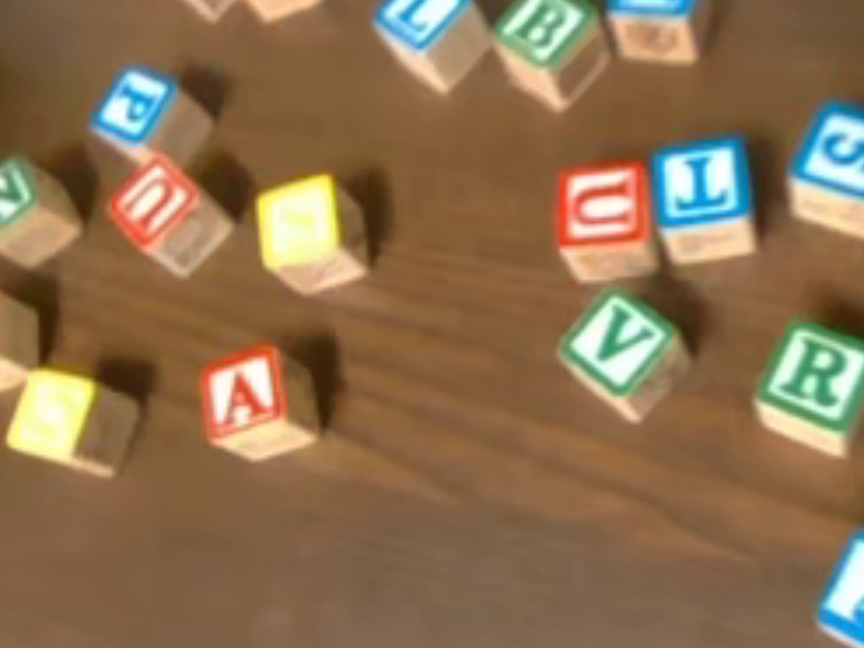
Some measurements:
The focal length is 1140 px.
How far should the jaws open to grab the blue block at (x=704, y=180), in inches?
~1.2 in
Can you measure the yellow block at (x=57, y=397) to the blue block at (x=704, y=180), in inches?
~9.8 in
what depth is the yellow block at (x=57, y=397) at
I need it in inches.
~16.6 in
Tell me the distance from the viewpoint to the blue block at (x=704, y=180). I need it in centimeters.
~38.0 cm
